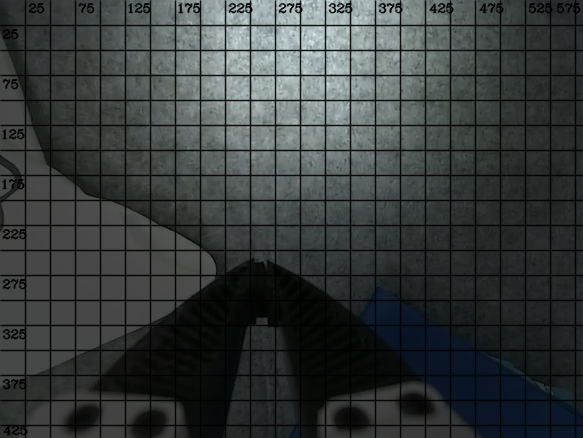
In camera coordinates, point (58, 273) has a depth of 23.6 cm.
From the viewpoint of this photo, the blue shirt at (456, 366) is 23.5 cm away.
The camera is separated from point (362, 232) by 24.3 cm.
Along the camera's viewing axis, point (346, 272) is 24.6 cm out.
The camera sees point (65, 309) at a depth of 23.9 cm.
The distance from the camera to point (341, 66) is 23.1 cm.
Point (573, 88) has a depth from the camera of 24.1 cm.
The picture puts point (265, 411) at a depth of 25.3 cm.
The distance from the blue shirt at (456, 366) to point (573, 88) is 17.5 cm.
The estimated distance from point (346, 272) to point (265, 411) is 9.9 cm.
